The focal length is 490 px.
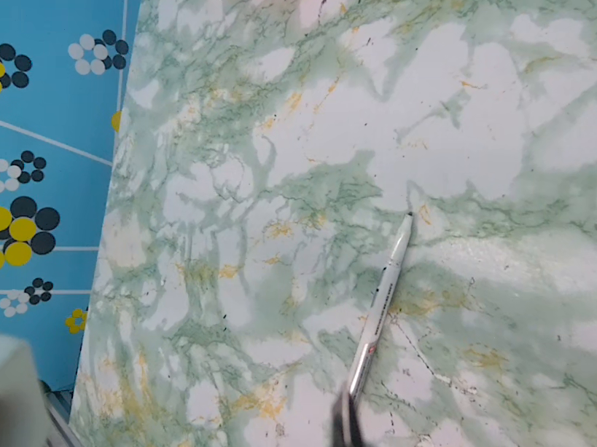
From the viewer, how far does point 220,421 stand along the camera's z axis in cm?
39.9

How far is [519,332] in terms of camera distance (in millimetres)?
231

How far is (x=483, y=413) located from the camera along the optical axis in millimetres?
240

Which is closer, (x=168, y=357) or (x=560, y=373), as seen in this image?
(x=560, y=373)

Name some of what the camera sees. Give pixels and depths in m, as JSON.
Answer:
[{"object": "thin white uncapped pen", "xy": [383, 300], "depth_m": 0.284}]

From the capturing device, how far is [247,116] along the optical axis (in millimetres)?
412

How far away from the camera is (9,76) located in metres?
0.591

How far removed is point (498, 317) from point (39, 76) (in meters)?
0.588

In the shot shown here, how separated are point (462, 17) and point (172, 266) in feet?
1.085

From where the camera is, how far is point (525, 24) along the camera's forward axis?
0.244m

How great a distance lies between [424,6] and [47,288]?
580 mm

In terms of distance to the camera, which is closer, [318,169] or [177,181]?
[318,169]

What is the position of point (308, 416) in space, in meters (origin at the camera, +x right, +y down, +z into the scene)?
(0.009, 0.123, 0.329)

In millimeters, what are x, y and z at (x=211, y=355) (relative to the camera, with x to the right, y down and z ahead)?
(-70, 104, 416)

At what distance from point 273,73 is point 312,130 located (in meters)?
0.071

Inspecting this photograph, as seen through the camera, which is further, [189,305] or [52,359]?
[52,359]

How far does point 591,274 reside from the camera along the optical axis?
0.209 m

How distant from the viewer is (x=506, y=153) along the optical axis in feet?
0.801
